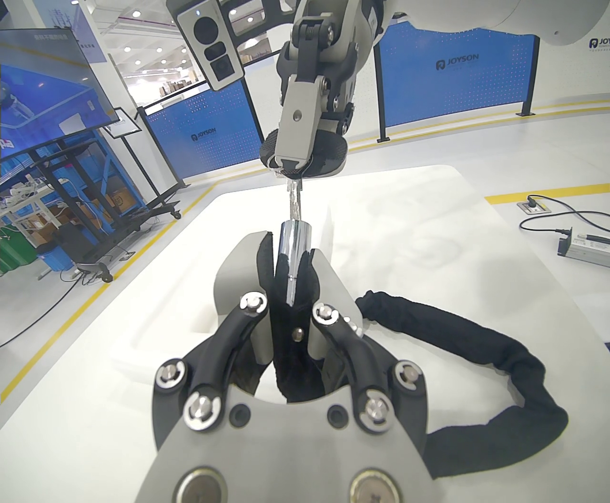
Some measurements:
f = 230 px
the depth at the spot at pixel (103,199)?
2144 millimetres from the camera.

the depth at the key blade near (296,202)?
143 millimetres from the camera.

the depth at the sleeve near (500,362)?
165 millimetres from the camera.

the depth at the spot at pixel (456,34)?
1868 millimetres from the camera.

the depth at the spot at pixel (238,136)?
3030 millimetres from the camera.

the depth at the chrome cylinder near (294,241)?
116 millimetres from the camera.

